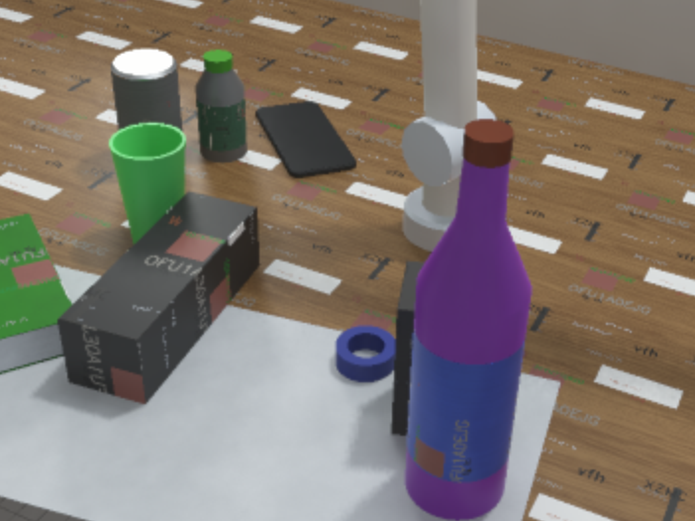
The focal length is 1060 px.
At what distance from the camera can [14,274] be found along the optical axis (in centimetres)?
94.8

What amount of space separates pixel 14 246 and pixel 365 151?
40.3 cm

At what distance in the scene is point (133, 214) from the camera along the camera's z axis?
1.01 m

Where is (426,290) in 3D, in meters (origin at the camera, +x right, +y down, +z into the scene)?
(0.051, 0.019, 0.676)

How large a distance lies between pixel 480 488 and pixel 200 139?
22.63 inches

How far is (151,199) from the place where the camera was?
0.99m

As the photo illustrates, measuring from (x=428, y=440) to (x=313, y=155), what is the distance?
0.51 m

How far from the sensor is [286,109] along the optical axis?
1.26 m

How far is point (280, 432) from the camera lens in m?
0.84

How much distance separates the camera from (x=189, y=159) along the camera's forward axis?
46.56 inches

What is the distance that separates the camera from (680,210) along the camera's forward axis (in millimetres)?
1110

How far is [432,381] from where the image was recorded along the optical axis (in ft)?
2.30

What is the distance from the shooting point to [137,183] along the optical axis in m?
0.98

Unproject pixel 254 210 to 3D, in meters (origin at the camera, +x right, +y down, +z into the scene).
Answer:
(-0.084, -0.046, 0.978)

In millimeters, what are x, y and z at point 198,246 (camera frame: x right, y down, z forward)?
(-127, -12, 929)
